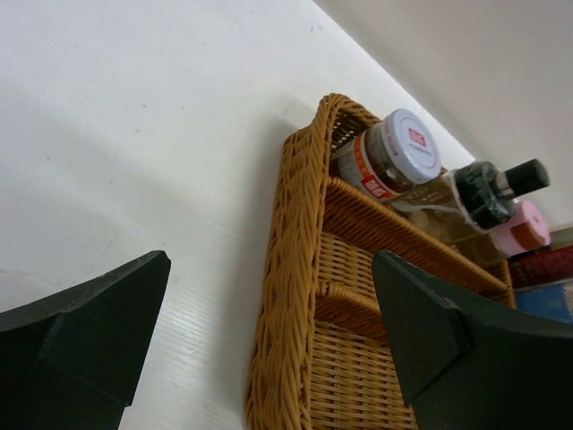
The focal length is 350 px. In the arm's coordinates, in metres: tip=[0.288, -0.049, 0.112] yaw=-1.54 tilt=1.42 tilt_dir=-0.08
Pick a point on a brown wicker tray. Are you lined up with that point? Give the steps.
Brown wicker tray: pixel (323, 374)
Where the gripper would land if it went straight down: (179, 309)
Error right in the picture ~ 0.110 m
Error up in the picture ~ -0.033 m
Picture right, in the arm's axes = (cos(yaw), sin(yaw)) = (cos(-1.54), sin(-1.54)) = (0.031, -1.000)
Picture up, in the arm's axes = (-sin(yaw), cos(yaw)) = (1.000, 0.031)
Move = error right * picture right + error up * picture up = 0.110 * (0.031, -1.000) + (-0.033) * (1.000, 0.031) = (-0.030, -0.111) m
Target = tip + move = (0.288, -0.049) + (-0.030, -0.111) = (0.258, -0.160) m
Length of the move = sqrt((-0.030)**2 + (-0.111)**2) = 0.115 m
Lined up (within 0.02 m)? 0.115 >= 0.02, so no
